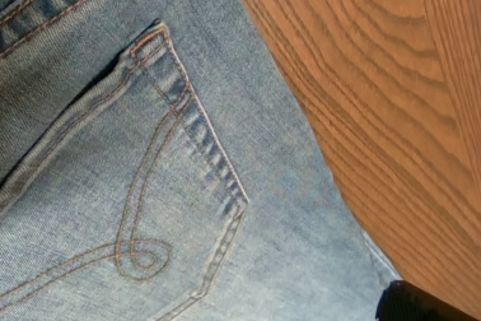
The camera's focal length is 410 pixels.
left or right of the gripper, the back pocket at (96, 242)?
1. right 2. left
2. left
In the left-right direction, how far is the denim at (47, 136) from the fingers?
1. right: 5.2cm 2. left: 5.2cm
2. left: 5.2cm
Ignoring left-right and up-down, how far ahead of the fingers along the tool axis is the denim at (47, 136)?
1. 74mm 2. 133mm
1. 74mm
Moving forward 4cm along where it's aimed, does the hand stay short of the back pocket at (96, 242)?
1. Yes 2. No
1. Yes
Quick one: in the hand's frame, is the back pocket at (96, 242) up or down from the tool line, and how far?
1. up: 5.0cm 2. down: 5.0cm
2. down: 5.0cm
